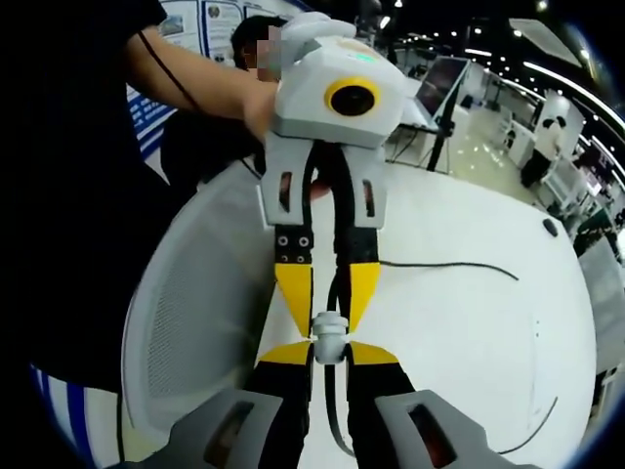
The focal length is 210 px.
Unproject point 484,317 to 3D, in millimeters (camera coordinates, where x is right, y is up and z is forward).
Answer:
(318, -144, 292)

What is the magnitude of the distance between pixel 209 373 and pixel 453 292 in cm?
43.6

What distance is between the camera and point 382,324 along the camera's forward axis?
0.300 m

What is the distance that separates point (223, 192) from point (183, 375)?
10.81 inches

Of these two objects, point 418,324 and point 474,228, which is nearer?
point 418,324

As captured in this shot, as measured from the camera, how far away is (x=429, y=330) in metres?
0.289

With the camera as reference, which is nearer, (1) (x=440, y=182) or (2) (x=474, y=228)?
(2) (x=474, y=228)

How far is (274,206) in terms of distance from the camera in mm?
114

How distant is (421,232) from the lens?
16.31 inches

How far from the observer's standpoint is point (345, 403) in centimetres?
22.7

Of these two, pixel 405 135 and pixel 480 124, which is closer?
pixel 405 135

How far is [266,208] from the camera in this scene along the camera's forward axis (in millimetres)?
114

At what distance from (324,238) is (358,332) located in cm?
18.7

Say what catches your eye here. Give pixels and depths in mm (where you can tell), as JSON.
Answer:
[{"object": "gland", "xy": [330, 336], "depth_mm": 110}, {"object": "cable", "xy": [332, 409]}, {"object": "mesh chair", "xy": [196, 312]}]

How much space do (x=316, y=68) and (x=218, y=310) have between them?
308mm

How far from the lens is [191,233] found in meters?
0.249

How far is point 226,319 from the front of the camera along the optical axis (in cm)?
27.7

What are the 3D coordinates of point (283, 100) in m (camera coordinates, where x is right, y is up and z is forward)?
(-0.019, 0.073, 0.086)
